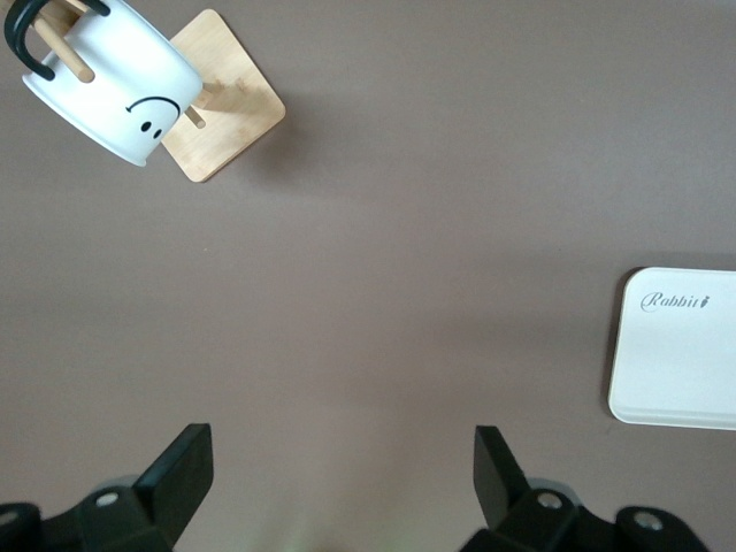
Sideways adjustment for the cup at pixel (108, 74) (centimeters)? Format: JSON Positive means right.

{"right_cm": -17.1}

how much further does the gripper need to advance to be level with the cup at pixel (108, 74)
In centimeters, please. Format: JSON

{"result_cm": 15.7}

